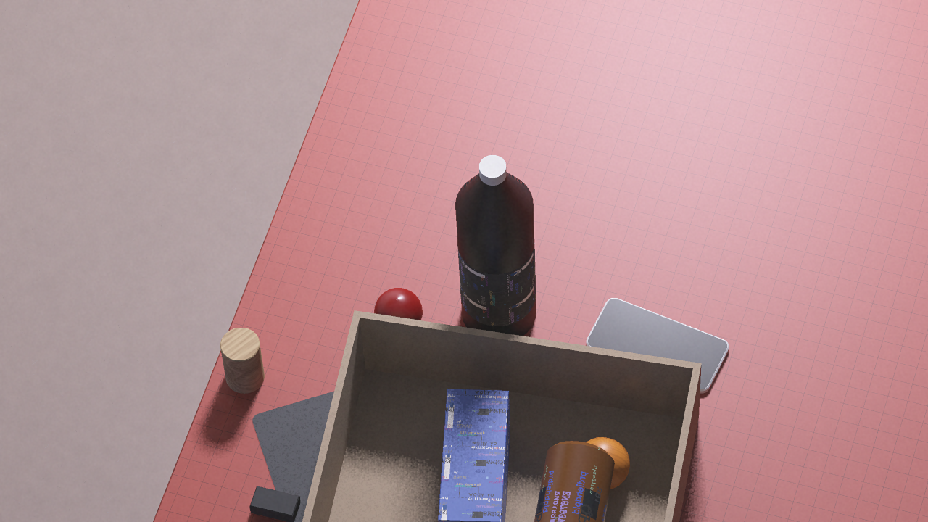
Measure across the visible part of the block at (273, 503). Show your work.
Real size: about 5.3 cm
Endpoints: (252, 499), (297, 509)
Apparent size = sqrt((297 - 252)^2 + (509 - 499)^2) = 46 px
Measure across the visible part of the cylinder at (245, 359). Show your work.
Real size: about 4.3 cm
Endpoints: (223, 363), (261, 357)
Apparent size = sqrt((261 - 223)^2 + (363 - 357)^2) = 38 px
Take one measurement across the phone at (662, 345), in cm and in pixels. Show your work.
Real size: about 15.5 cm
Endpoints: (597, 318), (718, 369)
Apparent size = sqrt((718 - 597)^2 + (369 - 318)^2) = 131 px
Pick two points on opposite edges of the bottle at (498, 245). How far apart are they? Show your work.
Real size: about 8.7 cm
Endpoints: (457, 247), (534, 244)
Apparent size = sqrt((534 - 457)^2 + (247 - 244)^2) = 77 px
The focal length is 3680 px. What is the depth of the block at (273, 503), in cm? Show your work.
Depth = focal length * real size / apparent size = 3680 * 5.3 / 46 = 424.0 cm
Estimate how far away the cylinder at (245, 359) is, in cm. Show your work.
Depth = focal length * real size / apparent size = 3680 * 4.3 / 38 = 416.4 cm
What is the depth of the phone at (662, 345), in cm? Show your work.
Depth = focal length * real size / apparent size = 3680 * 15.5 / 131 = 435.4 cm
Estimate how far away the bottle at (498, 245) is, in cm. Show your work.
Depth = focal length * real size / apparent size = 3680 * 8.7 / 77 = 415.8 cm
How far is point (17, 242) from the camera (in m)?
5.492
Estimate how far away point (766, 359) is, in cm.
428.3
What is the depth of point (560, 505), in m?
4.057
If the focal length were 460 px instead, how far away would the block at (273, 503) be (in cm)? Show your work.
Depth = focal length * real size / apparent size = 460 * 5.3 / 46 = 53.0 cm
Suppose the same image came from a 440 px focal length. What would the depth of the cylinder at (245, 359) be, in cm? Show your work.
Depth = focal length * real size / apparent size = 440 * 4.3 / 38 = 49.8 cm
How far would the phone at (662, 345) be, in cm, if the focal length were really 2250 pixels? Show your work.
Depth = focal length * real size / apparent size = 2250 * 15.5 / 131 = 266.2 cm
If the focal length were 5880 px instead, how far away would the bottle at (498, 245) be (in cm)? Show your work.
Depth = focal length * real size / apparent size = 5880 * 8.7 / 77 = 664.4 cm
